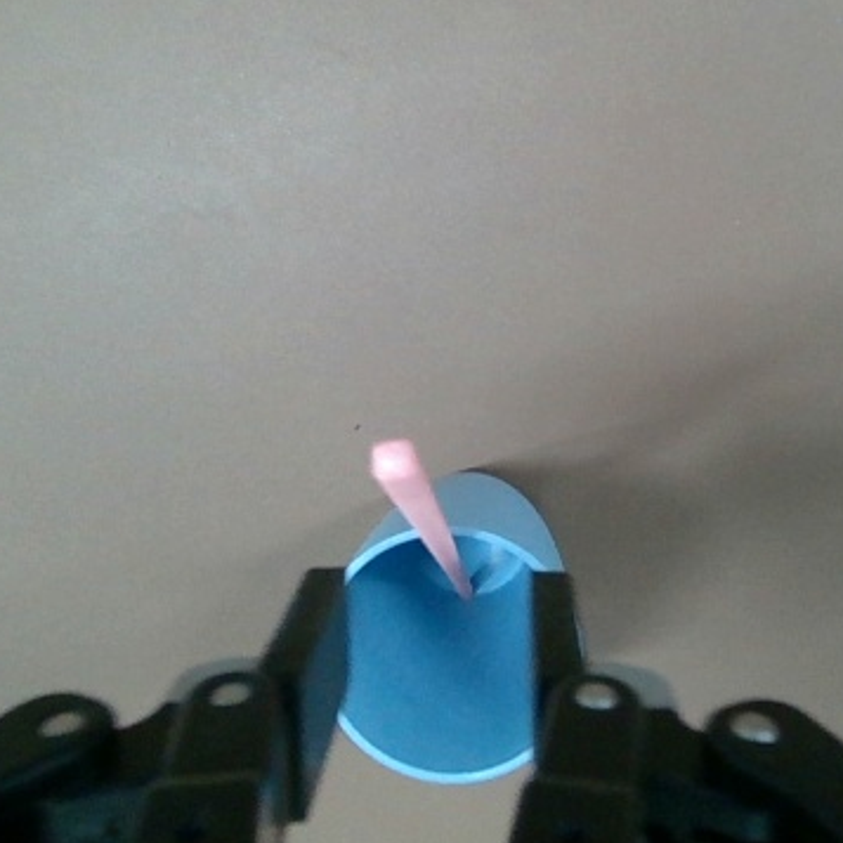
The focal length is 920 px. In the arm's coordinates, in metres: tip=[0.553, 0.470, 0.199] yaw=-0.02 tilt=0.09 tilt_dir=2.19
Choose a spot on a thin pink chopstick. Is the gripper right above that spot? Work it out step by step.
Thin pink chopstick: at (421, 520)
Spot straight below the gripper: (497, 420)
Gap right in the picture ≈ -0.012 m
Gap up in the picture ≈ 0.001 m
Picture right, in the arm's axes = (cos(yaw), sin(yaw)) = (cos(-0.02), sin(-0.02)) = (1.000, -0.020)
Picture up, in the arm's axes = (-sin(yaw), cos(yaw)) = (0.020, 1.000)
Move = gap right × picture right + gap up × picture up = -0.012 × (1.000, -0.020) + 0.001 × (0.020, 1.000) = (-0.012, 0.001) m
New position = tip + move = (0.553, 0.470) + (-0.012, 0.001) = (0.541, 0.471) m
Length of the move = √((-0.012)² + 0.001²) = 0.012 m
Lined up (within 0.02 m)? 0.012 < 0.02, so yes
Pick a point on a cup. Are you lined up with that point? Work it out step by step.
Cup: at (435, 676)
Spot straight below the gripper: (497, 420)
Gap right in the picture ≈ -0.018 m
Gap up in the picture ≈ -0.077 m
Picture right, in the arm's axes = (cos(yaw), sin(yaw)) = (cos(-0.02), sin(-0.02)) = (1.000, -0.020)
Picture up, in the arm's axes = (-sin(yaw), cos(yaw)) = (0.020, 1.000)
Move = gap right × picture right + gap up × picture up = -0.018 × (1.000, -0.020) + (-0.077) × (0.020, 1.000) = (-0.020, -0.077) m
New position = tip + move = (0.553, 0.470) + (-0.020, -0.077) = (0.533, 0.393) m
Length of the move = √((-0.020)² + (-0.077)²) = 0.080 m
Lined up (within 0.02 m)? 0.080 ≥ 0.02, so no
